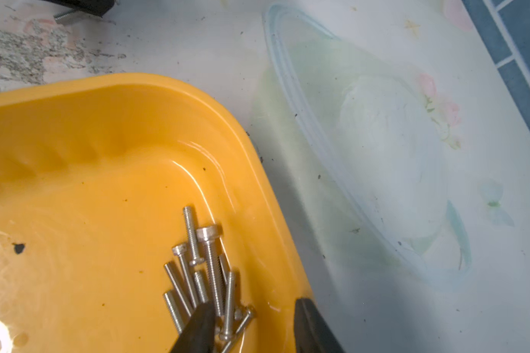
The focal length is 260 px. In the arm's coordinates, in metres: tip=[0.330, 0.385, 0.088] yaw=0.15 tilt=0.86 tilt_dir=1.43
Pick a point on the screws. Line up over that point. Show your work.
Screws: pixel (212, 270)
Going straight down, the gripper lands at: (214, 291)
Gap right in the image ≈ -0.002 m
Gap up in the image ≈ 0.010 m
Image right, in the arm's axes = (cos(yaw), sin(yaw)) = (cos(0.15), sin(0.15)) = (0.989, 0.149)
Image up, in the arm's axes = (-sin(yaw), cos(yaw)) = (-0.149, 0.989)
Move = gap right × image right + gap up × image up = -0.002 × (0.989, 0.149) + 0.010 × (-0.149, 0.989) = (-0.003, 0.010) m
Target = tip + move = (0.330, 0.385) + (-0.003, 0.010) = (0.327, 0.395) m
Distance to move = √((-0.003)² + 0.010²) = 0.010 m
Lined up already (within 0.02 m)? 0.010 < 0.02, so yes
